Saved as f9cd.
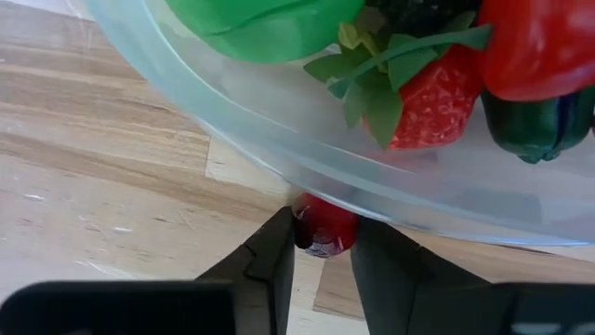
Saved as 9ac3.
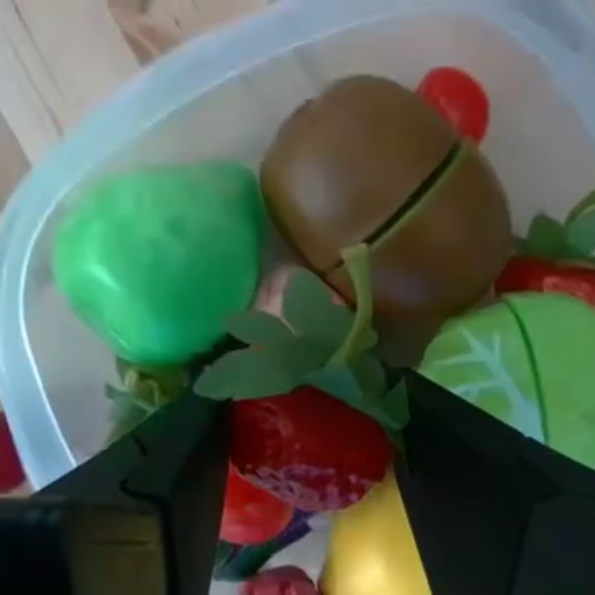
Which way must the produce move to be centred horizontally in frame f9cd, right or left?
Left

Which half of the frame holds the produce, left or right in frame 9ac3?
Left

